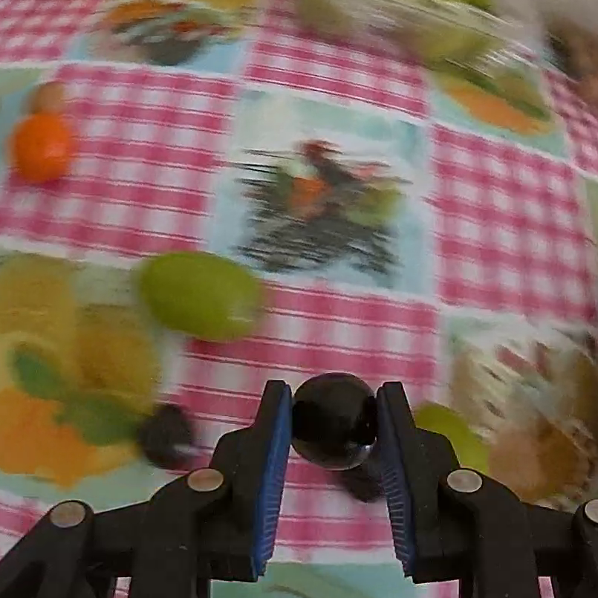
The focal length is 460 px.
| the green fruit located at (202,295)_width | 3.4 cm |
